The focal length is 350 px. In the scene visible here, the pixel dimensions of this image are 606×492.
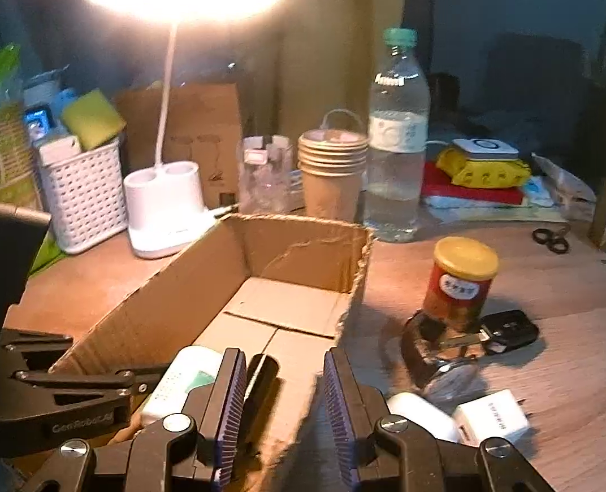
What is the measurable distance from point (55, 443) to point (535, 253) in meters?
0.492

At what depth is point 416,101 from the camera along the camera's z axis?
1.033 ft

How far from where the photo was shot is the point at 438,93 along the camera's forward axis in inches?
22.83

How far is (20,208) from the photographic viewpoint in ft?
0.346

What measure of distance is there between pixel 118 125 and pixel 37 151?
0.104m

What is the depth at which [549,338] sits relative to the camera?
0.830 ft

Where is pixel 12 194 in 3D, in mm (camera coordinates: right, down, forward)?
(-302, -61, 269)

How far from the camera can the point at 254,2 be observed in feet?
1.316

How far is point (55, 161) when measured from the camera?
294mm

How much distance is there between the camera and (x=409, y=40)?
28.9cm

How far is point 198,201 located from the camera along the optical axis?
1.332ft

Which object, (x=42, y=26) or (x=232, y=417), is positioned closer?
(x=232, y=417)

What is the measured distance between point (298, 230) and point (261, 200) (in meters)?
0.099

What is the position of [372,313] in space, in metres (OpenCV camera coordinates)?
(0.060, 0.057, 0.292)

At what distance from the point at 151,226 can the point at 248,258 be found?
0.145 meters

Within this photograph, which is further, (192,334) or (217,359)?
(192,334)

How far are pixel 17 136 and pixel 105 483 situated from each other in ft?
1.204

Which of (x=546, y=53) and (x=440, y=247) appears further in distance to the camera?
(x=546, y=53)

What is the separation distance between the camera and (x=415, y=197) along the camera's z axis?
0.372 m

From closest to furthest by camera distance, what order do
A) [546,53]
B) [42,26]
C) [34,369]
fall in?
1. [34,369]
2. [42,26]
3. [546,53]

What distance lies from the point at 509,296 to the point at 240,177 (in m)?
0.311

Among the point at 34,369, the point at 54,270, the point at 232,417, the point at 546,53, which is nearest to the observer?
the point at 232,417

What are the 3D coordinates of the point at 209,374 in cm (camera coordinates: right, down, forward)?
(-5.2, 7.2, 18.1)
